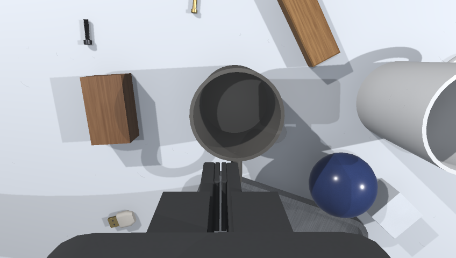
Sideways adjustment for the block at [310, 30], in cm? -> Right 8.5 centimeters.
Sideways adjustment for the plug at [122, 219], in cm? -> Left 11.4 centimeters.
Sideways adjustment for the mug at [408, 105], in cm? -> Right 14.5 centimeters.
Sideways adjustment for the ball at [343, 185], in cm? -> Right 11.4 centimeters.
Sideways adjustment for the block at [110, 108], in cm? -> Left 10.8 centimeters.
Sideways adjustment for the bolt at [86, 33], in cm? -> Left 13.5 centimeters.
